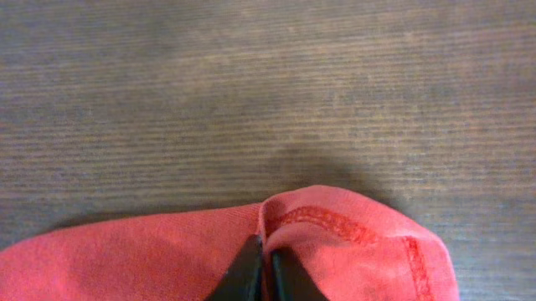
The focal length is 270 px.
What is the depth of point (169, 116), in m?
0.115
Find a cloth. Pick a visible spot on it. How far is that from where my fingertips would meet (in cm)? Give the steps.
Where the fingertips would meet: pixel (265, 249), depth ≈ 9.5 cm
Cloth: pixel (153, 257), depth ≈ 10.2 cm
Forward = object depth - fingertip depth = 10.2 - 9.5 = 0.7 cm
Right of the fingertips ≈ -4.2 cm
Down from the fingertips ≈ 0.6 cm
Distance = √(forward² + right² + down²) = √(0.7² + (-4.2)² + 0.6²) = 4.3 cm
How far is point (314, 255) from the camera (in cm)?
9.6
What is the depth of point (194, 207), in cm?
11.0
